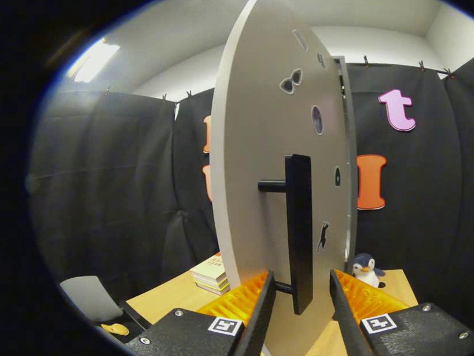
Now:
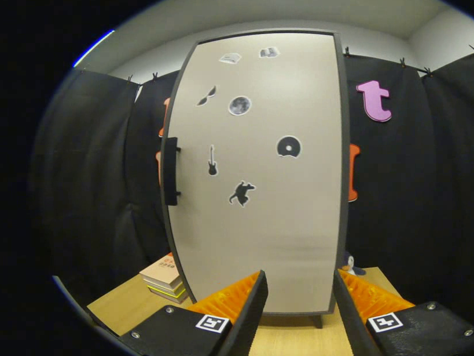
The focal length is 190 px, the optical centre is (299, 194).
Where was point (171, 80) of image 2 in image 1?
[208, 97]
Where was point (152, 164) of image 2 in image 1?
[200, 176]
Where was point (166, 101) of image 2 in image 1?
[206, 118]
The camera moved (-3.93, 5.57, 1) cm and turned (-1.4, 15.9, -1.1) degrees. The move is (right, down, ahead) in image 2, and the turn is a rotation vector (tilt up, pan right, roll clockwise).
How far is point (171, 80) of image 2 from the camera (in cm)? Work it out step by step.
Same point in image 1: (208, 97)
Lens distortion: too large to triangulate
Depth ≈ 72.8 cm
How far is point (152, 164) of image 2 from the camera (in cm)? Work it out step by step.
Same point in image 1: (200, 176)
Lens distortion: too large to triangulate
Depth ≈ 79.9 cm
